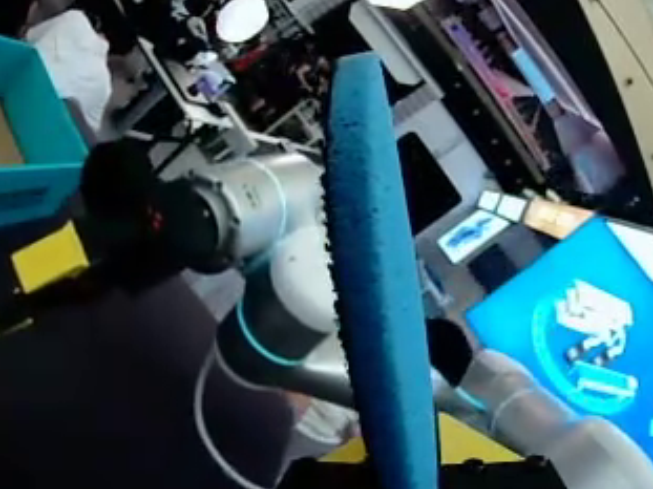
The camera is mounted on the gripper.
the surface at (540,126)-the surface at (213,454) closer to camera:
the surface at (213,454)
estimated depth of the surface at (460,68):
5.91 m
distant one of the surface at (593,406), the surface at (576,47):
the surface at (576,47)
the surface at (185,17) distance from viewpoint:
2.18 m
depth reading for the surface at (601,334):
1.30 m
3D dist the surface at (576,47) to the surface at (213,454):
6.30 m
